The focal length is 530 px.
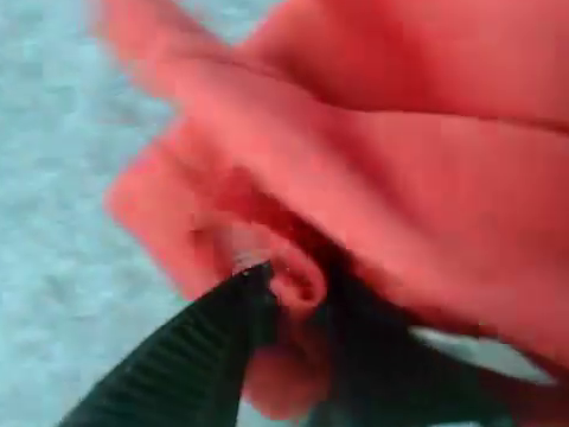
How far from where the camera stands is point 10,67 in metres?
0.156

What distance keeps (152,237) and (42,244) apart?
1.48 inches

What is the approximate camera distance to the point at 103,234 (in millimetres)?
151

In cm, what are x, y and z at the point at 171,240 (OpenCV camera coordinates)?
(-2.8, 0.7, 13.4)

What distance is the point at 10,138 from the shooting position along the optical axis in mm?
155

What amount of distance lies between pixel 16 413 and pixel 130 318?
1.60 inches

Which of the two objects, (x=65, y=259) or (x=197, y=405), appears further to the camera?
(x=65, y=259)

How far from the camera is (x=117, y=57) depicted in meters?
0.153

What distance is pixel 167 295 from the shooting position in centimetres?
14.9

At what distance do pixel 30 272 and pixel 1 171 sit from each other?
3.0 centimetres

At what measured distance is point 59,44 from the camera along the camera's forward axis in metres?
0.155

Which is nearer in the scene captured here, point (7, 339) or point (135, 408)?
point (135, 408)

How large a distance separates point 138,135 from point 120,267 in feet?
0.121

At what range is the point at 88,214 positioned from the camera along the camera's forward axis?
0.152 meters

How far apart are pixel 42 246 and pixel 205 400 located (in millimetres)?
83

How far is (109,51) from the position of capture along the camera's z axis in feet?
0.504

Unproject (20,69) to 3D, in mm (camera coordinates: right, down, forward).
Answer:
(-75, -41, 156)

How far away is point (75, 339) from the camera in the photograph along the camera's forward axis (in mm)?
151

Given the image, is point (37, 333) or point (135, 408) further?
point (37, 333)

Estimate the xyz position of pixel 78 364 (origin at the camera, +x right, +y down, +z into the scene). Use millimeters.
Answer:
(-56, 41, 151)
